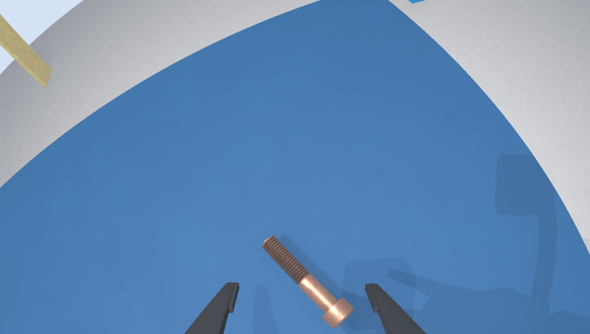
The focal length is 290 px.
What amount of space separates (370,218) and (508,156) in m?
0.130

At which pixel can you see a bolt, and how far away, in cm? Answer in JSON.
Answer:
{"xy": [309, 284], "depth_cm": 17.2}

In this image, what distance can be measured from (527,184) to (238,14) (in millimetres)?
1984

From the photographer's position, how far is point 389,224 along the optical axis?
193mm

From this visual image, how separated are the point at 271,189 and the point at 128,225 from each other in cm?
13.7

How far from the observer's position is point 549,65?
3.879 ft

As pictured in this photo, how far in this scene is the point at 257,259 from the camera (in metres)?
0.199

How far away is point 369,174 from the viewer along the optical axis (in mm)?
212

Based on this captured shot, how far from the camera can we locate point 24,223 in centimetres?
26.1

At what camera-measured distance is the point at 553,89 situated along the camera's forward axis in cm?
111.4

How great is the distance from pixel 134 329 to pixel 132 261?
58mm

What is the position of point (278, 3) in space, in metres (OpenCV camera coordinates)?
(-0.109, -1.097, 1.745)

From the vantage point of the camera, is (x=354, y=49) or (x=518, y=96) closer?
(x=354, y=49)

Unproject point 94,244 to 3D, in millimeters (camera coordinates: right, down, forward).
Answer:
(-192, 75, 228)

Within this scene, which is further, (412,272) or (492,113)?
(492,113)

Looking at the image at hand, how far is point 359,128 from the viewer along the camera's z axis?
23.0 centimetres

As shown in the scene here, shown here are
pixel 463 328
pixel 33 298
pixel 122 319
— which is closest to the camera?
pixel 463 328

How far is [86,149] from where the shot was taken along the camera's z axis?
0.286 metres
